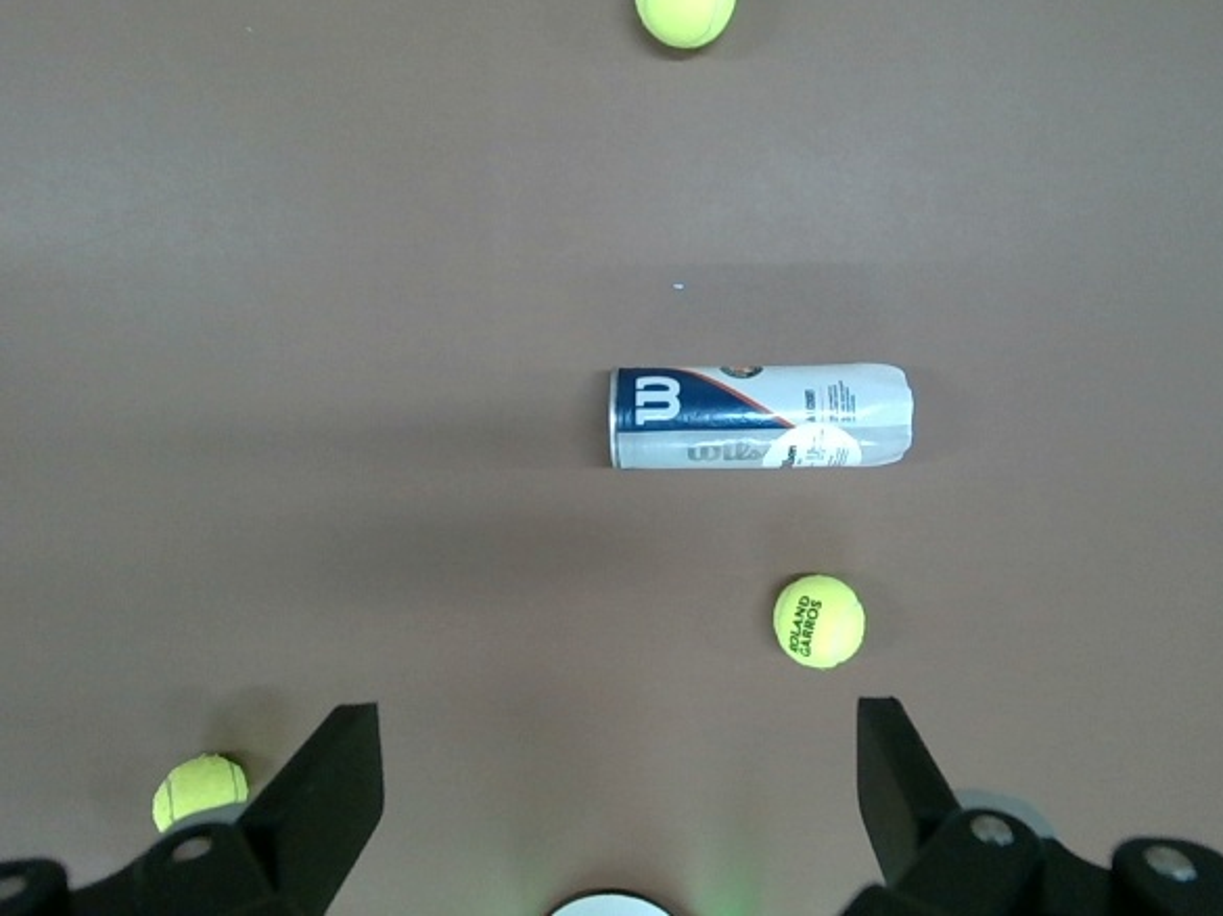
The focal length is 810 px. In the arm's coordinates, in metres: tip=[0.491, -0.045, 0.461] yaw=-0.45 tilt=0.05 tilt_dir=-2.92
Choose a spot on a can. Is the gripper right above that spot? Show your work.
Can: pixel (676, 415)
Where the gripper would land: (676, 418)
Gap right in the picture ≈ 0.000 m
Gap up in the picture ≈ 0.002 m
Picture right, in the arm's axes = (cos(yaw), sin(yaw)) = (cos(-0.45), sin(-0.45)) = (0.900, -0.435)
Picture up, in the arm's axes = (-sin(yaw), cos(yaw)) = (0.435, 0.900)
Move = gap right × picture right + gap up × picture up = 0.000 × (0.900, -0.435) + 0.002 × (0.435, 0.900) = (0.001, 0.002) m
Goal = tip + move = (0.491, -0.045) + (0.001, 0.002) = (0.492, -0.043) m
Length of the move = √(0.001² + 0.002²) = 0.002 m
Lined up (within 0.02 m)? 0.002 < 0.02, so yes
